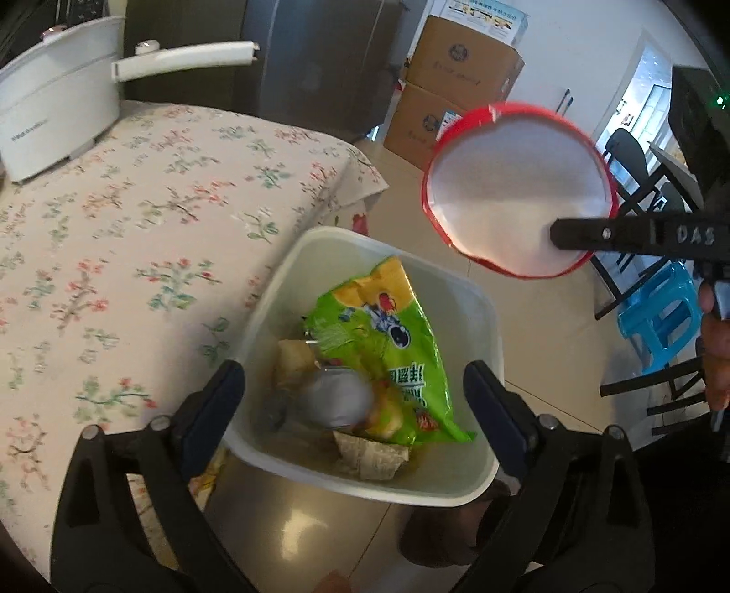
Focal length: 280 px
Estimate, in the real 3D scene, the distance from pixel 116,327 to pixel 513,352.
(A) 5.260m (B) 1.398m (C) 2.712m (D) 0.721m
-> (D) 0.721m
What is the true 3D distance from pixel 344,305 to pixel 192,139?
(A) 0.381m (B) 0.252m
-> (B) 0.252m
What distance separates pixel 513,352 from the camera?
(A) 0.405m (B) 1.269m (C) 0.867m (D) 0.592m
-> (D) 0.592m
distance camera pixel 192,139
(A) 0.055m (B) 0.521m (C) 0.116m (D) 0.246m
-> (D) 0.246m
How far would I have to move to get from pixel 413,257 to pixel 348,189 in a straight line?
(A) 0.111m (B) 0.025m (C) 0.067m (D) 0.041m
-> (A) 0.111m
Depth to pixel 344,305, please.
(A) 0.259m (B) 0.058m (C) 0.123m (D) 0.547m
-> (A) 0.259m
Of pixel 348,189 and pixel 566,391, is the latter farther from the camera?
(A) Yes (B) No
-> (A) Yes
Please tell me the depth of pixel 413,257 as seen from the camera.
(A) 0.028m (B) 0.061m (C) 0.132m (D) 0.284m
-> (D) 0.284m
